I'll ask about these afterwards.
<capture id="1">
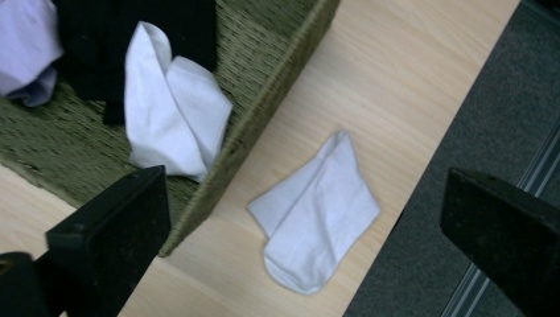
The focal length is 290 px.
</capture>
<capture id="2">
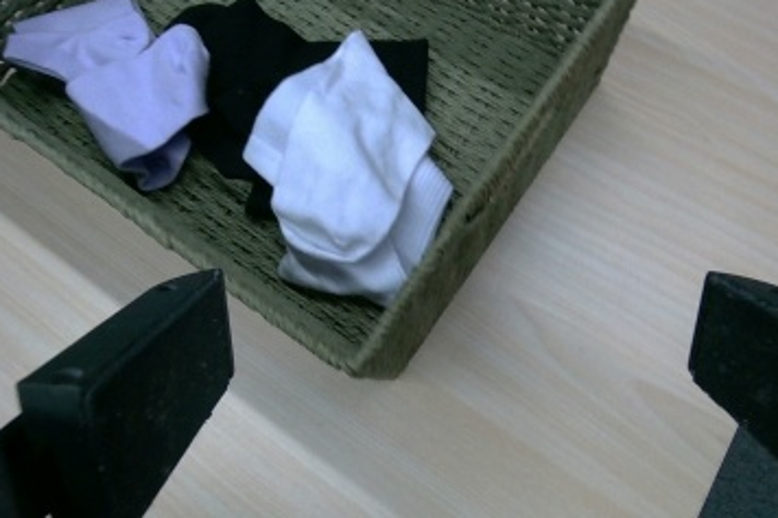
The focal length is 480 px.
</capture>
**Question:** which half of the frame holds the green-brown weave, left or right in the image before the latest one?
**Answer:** Left

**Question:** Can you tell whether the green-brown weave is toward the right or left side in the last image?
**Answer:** Right

